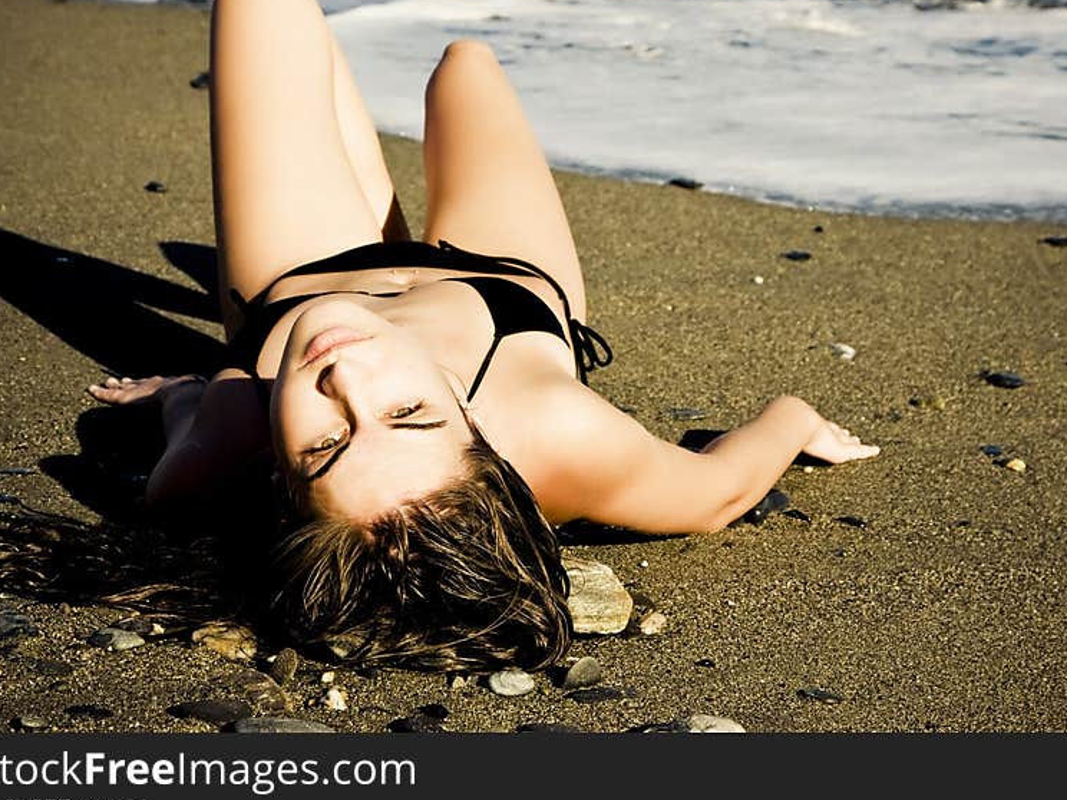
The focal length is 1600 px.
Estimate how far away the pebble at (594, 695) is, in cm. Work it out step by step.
Edge pixels: (567, 696), (627, 691)
True size ≈ 12.4 cm
Size in pixels = √((627 - 567)² + (696 - 691)²) = 60 px
Distance from the camera = focal length × true size / size in pixels = 1600 × 12.4 / 60 = 330.7 cm
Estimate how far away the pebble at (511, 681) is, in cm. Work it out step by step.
Edge pixels: (487, 685), (535, 682)
True size ≈ 10.0 cm
Size in pixels = √((535 - 487)² + (685 - 682)²) = 48 px
Distance from the camera = focal length × true size / size in pixels = 1600 × 10.0 / 48 = 333.3 cm
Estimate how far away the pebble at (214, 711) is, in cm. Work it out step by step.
Edge pixels: (168, 713), (251, 713)
True size ≈ 16.2 cm
Size in pixels = 251 - 168 = 83 px
Distance from the camera = focal length × true size / size in pixels = 1600 × 16.2 / 83 = 312.3 cm
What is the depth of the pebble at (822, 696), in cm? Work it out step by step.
Edge pixels: (796, 692), (843, 698)
True size ≈ 9.9 cm
Size in pixels = √((843 - 796)² + (698 - 692)²) = 47 px
Distance from the camera = focal length × true size / size in pixels = 1600 × 9.9 / 47 = 337.0 cm
